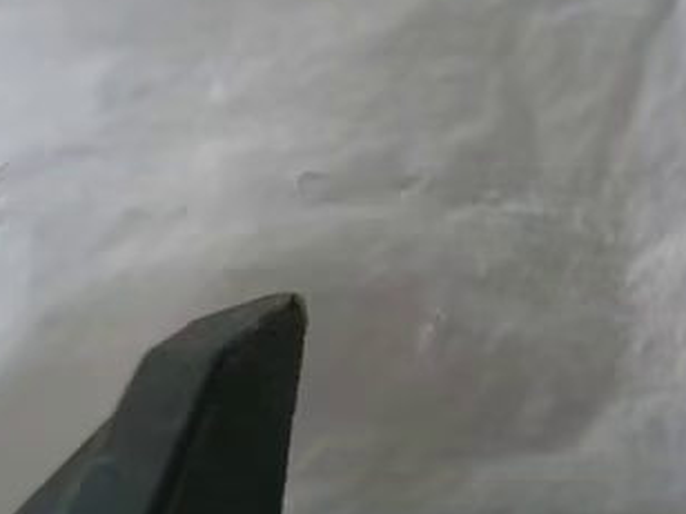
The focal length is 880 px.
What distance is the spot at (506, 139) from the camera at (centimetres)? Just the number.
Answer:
13.7
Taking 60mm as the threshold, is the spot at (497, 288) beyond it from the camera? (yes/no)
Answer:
yes
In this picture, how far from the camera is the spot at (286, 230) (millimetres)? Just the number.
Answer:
122
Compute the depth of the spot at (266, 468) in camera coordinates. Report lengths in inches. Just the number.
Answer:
3.3
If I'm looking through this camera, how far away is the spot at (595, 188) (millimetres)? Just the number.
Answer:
133
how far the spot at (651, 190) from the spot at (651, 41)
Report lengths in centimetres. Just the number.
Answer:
3.3
